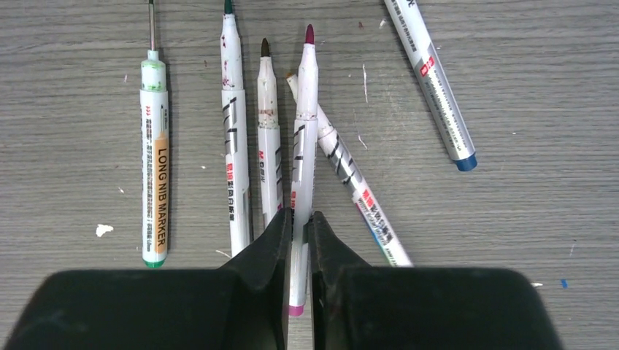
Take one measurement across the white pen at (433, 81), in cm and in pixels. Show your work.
Real size ≈ 1.0 cm
Edge pixels: (421, 87), (445, 77)
Apparent size = sqrt((445 - 421)^2 + (87 - 77)^2) = 26 px
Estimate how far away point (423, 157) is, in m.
0.152
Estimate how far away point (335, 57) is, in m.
0.135
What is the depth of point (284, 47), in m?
0.133
